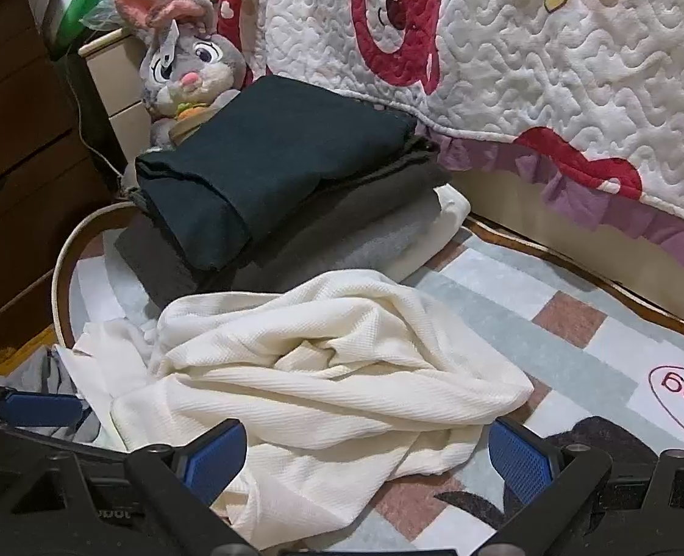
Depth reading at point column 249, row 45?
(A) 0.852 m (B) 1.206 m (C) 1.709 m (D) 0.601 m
(A)

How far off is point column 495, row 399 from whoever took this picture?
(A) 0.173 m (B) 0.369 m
(B)

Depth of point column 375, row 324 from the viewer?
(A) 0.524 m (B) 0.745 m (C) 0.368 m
(C)

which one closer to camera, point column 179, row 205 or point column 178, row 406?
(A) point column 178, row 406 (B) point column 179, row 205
(A)

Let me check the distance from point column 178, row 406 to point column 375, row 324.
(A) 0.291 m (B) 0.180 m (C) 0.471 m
(B)

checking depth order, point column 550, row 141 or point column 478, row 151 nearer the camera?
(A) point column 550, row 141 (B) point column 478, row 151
(A)

